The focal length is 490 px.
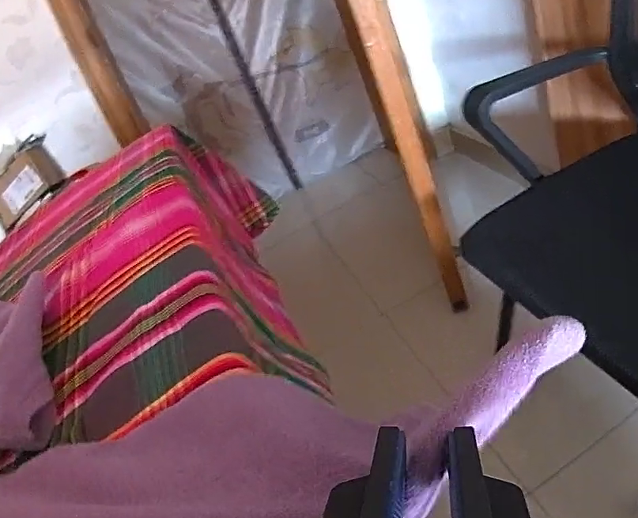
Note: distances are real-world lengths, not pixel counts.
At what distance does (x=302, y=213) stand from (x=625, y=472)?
137.0 centimetres

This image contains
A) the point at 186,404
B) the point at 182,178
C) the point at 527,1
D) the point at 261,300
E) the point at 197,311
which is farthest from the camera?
the point at 527,1

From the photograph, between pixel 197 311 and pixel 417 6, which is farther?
pixel 417 6

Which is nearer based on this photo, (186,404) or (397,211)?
(186,404)

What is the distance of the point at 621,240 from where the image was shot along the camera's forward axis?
55.0 cm

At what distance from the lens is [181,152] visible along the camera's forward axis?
554 millimetres

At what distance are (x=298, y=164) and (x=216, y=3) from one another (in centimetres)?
71.2

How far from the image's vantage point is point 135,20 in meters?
1.452

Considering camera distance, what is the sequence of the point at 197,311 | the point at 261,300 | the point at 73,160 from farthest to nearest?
the point at 73,160 > the point at 261,300 > the point at 197,311

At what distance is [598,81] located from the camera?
0.826m

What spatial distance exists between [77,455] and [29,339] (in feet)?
0.331

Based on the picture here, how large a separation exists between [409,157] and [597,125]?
425mm

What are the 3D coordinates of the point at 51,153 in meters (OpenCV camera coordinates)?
(-0.831, -0.332, 1.309)

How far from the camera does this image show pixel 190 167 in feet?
1.725

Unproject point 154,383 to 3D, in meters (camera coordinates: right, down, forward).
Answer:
(-0.075, 0.052, 0.203)

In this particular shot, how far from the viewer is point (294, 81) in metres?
1.744

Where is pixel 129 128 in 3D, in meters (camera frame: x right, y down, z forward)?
(-0.590, -0.398, 1.374)

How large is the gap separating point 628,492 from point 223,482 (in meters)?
0.787

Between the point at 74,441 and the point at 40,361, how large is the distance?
0.060 m

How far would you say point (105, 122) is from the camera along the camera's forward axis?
1.339 meters

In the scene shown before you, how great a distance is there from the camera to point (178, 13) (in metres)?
1.493

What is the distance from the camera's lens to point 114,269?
31.6cm

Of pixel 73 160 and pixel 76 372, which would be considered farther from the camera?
pixel 73 160
